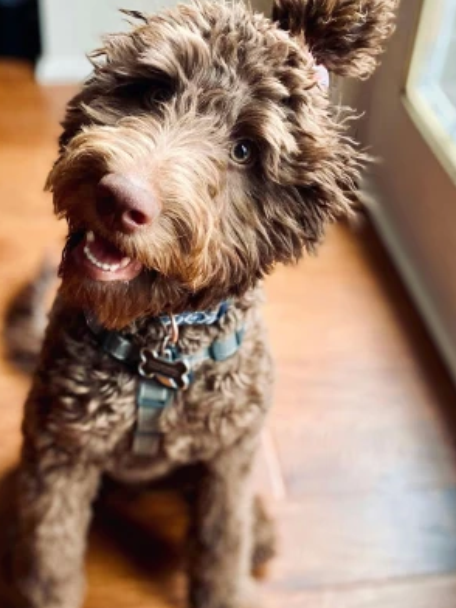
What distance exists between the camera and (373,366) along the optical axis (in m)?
1.59

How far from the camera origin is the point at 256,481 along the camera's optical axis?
139 cm

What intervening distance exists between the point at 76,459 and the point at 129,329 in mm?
197

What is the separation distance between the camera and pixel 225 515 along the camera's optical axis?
111 centimetres

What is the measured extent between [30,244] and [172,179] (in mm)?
1133

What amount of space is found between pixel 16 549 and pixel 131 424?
0.31 meters

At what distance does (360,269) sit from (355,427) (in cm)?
43

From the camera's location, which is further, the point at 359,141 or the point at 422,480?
the point at 422,480

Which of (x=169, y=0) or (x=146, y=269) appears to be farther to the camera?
(x=169, y=0)

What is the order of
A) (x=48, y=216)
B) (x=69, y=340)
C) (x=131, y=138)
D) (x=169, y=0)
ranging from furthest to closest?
(x=169, y=0), (x=48, y=216), (x=69, y=340), (x=131, y=138)

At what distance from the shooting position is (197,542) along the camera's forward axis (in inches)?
45.4

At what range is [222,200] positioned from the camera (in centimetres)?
74

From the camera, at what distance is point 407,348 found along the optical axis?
1.63 metres

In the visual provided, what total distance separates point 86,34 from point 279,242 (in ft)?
5.54

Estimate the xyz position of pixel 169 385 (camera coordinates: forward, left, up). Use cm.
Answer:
(92, 6, -8)

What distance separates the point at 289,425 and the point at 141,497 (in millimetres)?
282

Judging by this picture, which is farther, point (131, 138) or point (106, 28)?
point (106, 28)

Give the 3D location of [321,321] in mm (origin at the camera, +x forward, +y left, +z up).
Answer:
(1673, -179, -33)

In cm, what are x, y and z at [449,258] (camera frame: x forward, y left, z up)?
(161, -41, 8)

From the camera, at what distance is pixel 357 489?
4.55 ft

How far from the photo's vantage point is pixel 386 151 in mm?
1828

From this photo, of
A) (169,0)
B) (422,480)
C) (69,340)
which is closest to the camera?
(69,340)

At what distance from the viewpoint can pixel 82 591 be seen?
1161mm
